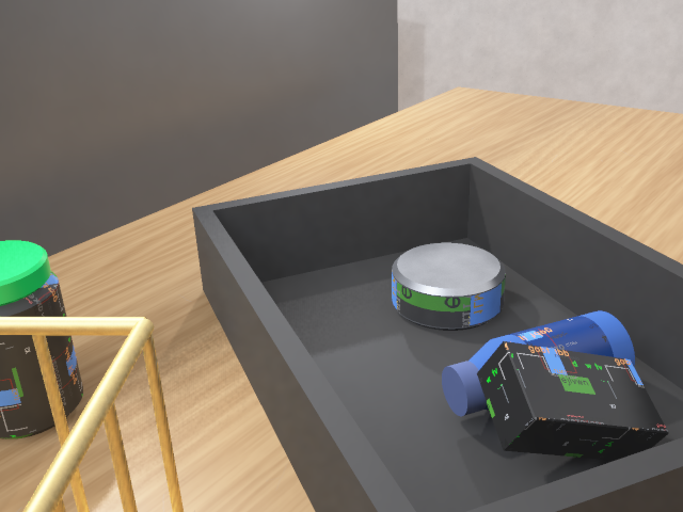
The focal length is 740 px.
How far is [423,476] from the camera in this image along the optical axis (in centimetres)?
40.6

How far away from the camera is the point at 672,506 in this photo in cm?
31.5

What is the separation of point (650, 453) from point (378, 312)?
0.910ft

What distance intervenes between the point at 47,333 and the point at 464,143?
713mm

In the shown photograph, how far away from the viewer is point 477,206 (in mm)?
656

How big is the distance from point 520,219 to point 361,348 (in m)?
0.178

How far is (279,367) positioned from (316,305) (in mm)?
181

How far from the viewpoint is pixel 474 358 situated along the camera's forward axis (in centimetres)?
44.0

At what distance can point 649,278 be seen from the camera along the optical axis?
47.6cm

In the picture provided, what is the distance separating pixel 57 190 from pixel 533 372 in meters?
0.621

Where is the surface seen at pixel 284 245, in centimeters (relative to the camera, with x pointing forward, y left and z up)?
(61.4, 4.8, 0.8)

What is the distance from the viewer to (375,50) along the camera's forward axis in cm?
123.3

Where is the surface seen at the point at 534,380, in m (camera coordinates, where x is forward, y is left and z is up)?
(0.379, -0.098, -0.064)

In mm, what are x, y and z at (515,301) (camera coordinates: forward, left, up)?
(575, -135, -35)

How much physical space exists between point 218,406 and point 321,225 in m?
0.202

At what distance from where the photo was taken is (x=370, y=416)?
0.454 meters

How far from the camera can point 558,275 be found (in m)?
0.565

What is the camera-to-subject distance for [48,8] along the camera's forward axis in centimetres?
76.1
